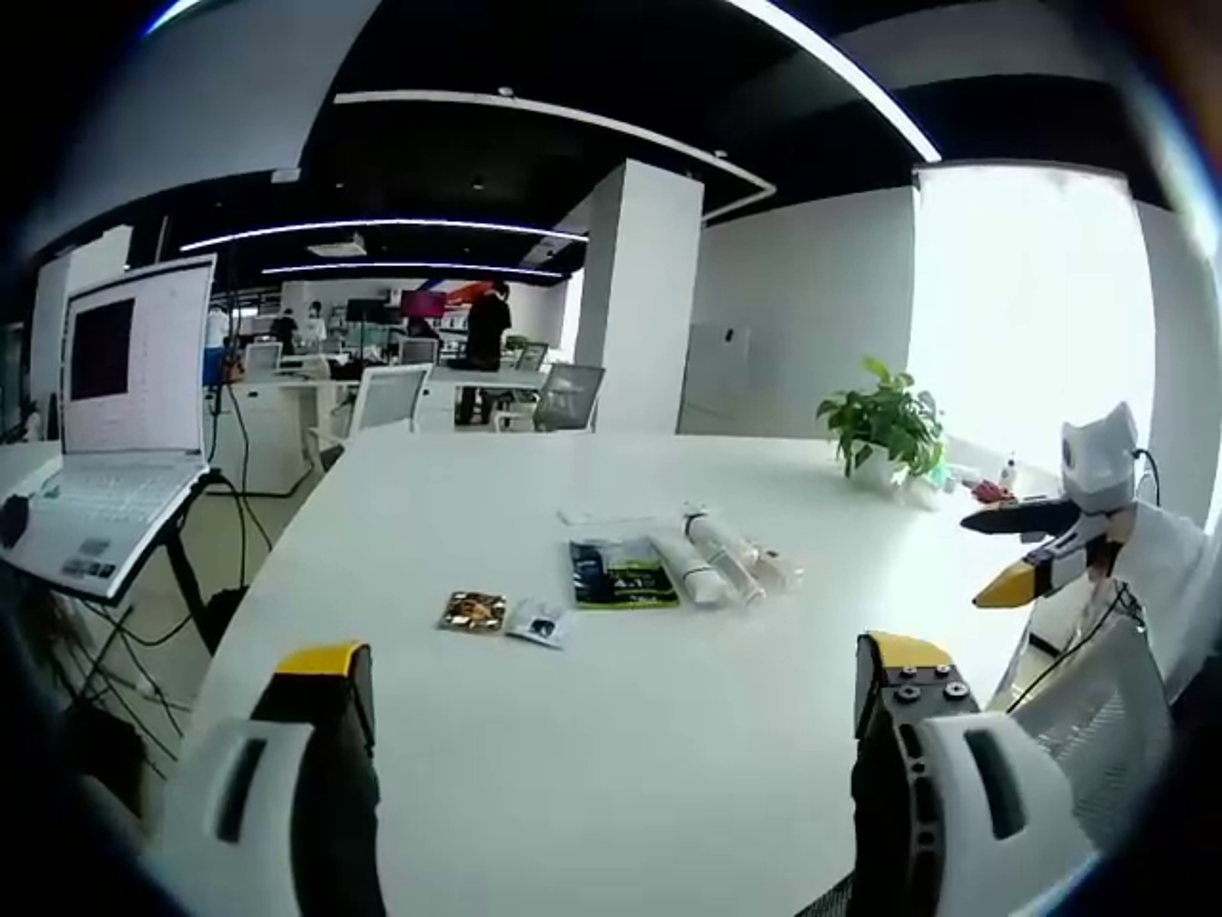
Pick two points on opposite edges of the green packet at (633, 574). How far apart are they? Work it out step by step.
Actual size ≈ 11.8 cm
Edge pixels: (573, 574), (667, 574)
Size in pixels = 667 − 573 = 94 px
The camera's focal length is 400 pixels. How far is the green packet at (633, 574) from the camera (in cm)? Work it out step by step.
Depth = focal length × actual size / size in pixels = 400 × 11.8 / 94 = 50.2 cm
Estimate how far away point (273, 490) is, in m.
1.948
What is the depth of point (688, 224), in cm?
286.3
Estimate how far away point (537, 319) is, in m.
5.682
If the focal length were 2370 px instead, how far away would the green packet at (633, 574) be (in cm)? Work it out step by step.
Depth = focal length × actual size / size in pixels = 2370 × 11.8 / 94 = 297.5 cm
